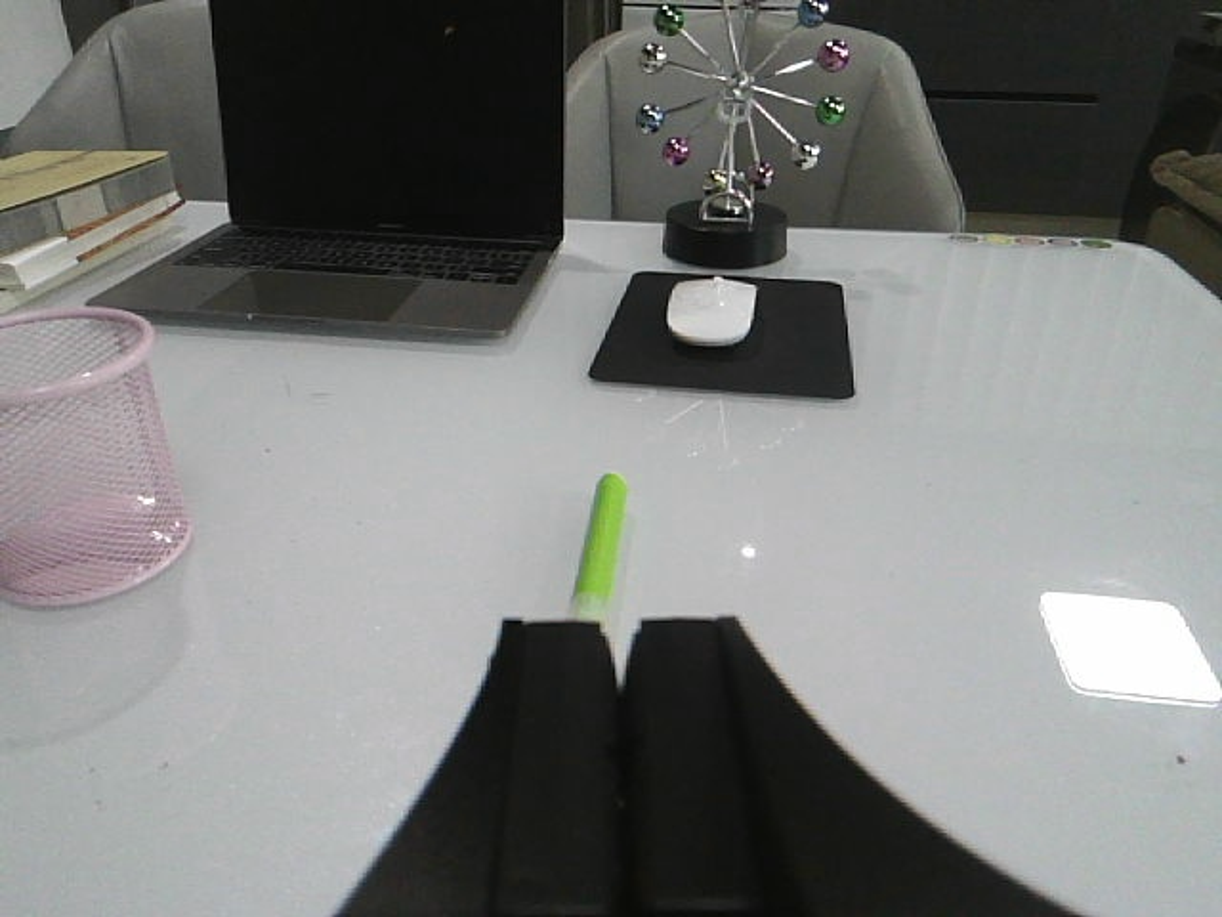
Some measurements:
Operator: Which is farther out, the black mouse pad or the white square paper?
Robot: black mouse pad
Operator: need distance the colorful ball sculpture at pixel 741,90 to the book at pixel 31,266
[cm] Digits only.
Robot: 54.2
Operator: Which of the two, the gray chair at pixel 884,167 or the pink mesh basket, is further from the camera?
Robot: gray chair
